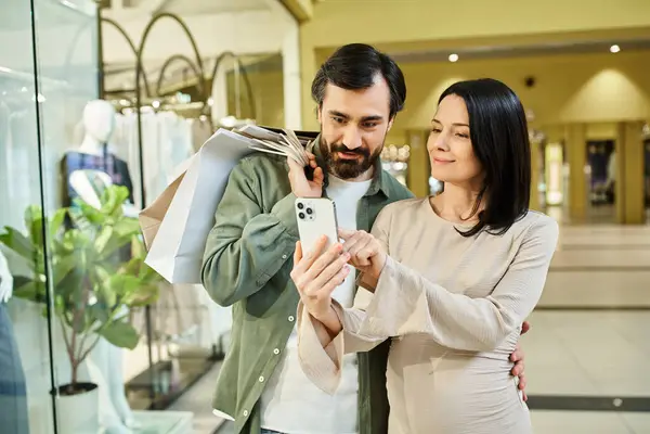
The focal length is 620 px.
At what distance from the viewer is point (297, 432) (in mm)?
1312

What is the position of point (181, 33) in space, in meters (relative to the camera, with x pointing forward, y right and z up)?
(5.19, -1.20, 1.53)

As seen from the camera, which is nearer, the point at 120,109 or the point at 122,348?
the point at 122,348

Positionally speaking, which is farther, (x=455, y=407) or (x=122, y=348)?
(x=122, y=348)

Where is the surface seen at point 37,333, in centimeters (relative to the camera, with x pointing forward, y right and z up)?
(250, -115, -47)

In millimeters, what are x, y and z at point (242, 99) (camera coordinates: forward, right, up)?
(5703, -760, 1078)

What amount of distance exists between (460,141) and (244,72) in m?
4.83

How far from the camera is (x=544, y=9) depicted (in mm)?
5746

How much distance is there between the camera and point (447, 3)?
230 inches

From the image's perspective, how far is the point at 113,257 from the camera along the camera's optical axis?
3.24 metres

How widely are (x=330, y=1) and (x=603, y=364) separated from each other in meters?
3.98

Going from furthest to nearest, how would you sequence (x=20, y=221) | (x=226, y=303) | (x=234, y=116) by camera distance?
1. (x=234, y=116)
2. (x=20, y=221)
3. (x=226, y=303)

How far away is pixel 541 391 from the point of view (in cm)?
402

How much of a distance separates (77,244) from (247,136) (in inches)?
73.2

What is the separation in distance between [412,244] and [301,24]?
5.30 meters

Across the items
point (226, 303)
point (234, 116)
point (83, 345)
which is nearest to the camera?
point (226, 303)

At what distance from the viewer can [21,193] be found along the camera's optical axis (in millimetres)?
2330

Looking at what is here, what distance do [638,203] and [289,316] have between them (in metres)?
17.1

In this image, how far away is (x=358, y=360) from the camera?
50.7 inches

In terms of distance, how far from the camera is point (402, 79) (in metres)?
1.29

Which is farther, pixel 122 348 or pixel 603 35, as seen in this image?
pixel 603 35

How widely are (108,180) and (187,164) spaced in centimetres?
229

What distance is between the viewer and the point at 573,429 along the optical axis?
136 inches
